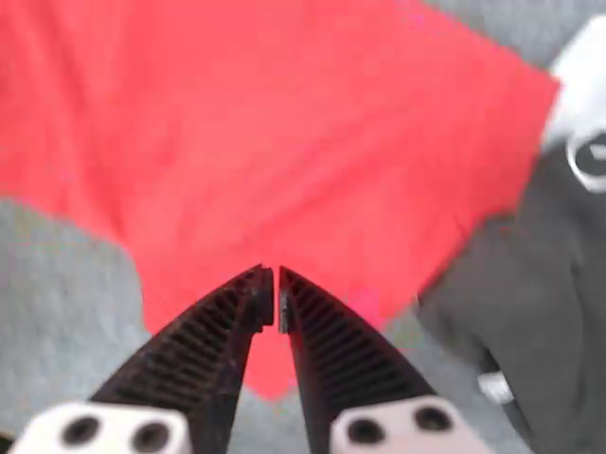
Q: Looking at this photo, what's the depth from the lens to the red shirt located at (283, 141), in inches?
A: 8.3
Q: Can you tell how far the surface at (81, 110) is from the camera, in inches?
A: 8.0
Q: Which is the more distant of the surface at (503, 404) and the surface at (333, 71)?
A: surface at (503, 404)
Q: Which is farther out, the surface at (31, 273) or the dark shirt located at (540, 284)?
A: surface at (31, 273)
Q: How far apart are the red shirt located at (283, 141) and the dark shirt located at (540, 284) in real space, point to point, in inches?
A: 5.4
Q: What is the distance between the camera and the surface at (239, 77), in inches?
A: 7.8
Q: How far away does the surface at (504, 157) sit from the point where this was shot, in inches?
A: 8.1
